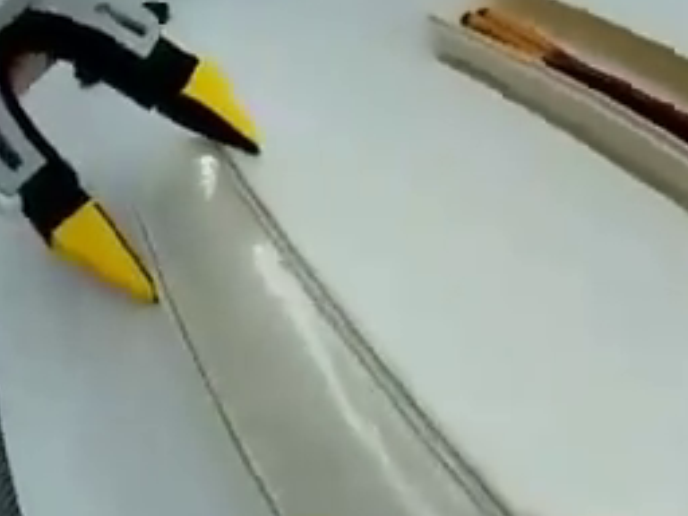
I'm wondering how far point (288, 425) is from point (315, 221). Use cm. Number only.
Answer: 8.5
Which sits closer to the camera, point (288, 425) or point (296, 280), in this frame?
Answer: point (288, 425)
Tell me the distance between point (377, 49) and point (259, 28). Use cm. Number only.
Answer: 11.3
Compute the depth of point (259, 28) in camera coordinates. Use cm. Number only.
Answer: 36.7
how far apart point (296, 280) and point (450, 299)
Use cm. Number only.
Answer: 5.7
Is point (315, 221) less than 9.5cm out from the lens?
Answer: no
I'm checking: point (377, 49) further than 50cm from the camera?
Answer: no
Point (450, 299) is how far from the camera, in cm? Number only.
Answer: 18.0
